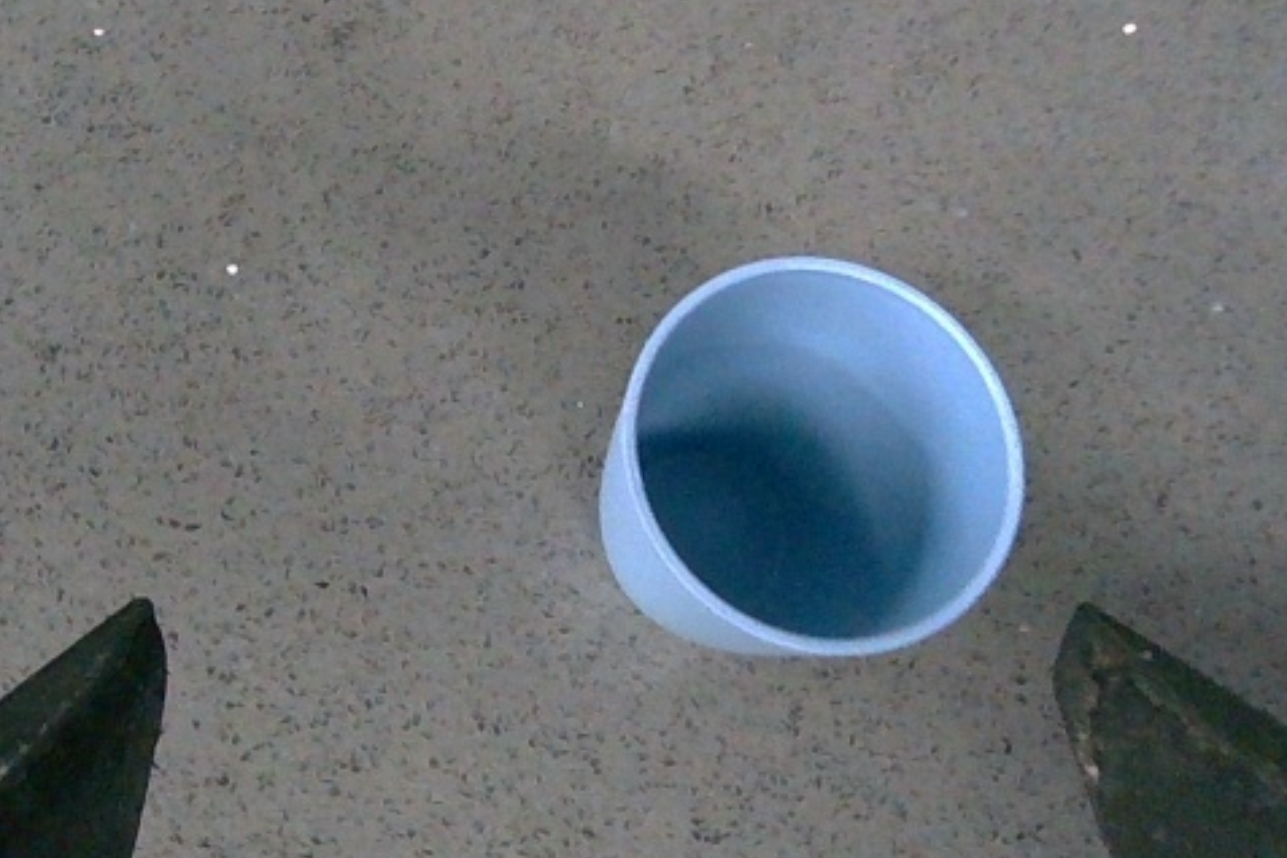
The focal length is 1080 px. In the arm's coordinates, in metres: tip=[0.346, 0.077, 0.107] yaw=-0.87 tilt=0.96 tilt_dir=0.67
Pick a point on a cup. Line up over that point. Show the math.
Cup: at (813, 481)
Spot straight below the gripper: (496, 810)
Gap right in the picture ≈ 0.082 m
Gap up in the picture ≈ 0.082 m
Picture right, in the arm's axes = (cos(yaw), sin(yaw)) = (cos(-0.87), sin(-0.87)) = (0.645, -0.764)
Picture up, in the arm's axes = (-sin(yaw), cos(yaw)) = (0.764, 0.645)
Move = gap right * picture right + gap up * picture up = 0.082 * (0.645, -0.764) + 0.082 * (0.764, 0.645) = (0.116, -0.010) m
Target = tip + move = (0.346, 0.077) + (0.116, -0.010) = (0.462, 0.067) m
Distance to move = sqrt(0.116^2 + (-0.010)^2) = 0.116 m
Lined up to begin with (within 0.02 m)? 0.116 >= 0.02, so no
